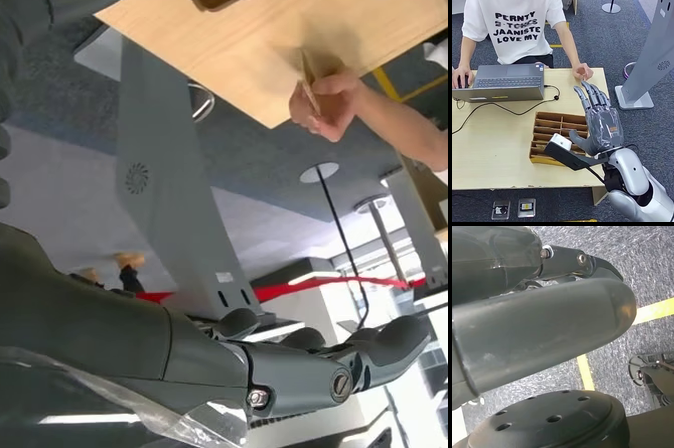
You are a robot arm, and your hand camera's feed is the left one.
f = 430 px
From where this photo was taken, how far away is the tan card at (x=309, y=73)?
23.5 in

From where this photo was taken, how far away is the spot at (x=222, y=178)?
105.5 in

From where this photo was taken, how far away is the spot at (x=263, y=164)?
104.5 in

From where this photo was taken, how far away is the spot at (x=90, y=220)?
105.7 in

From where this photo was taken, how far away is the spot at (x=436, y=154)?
27.6 in

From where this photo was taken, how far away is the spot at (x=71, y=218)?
101.7 in

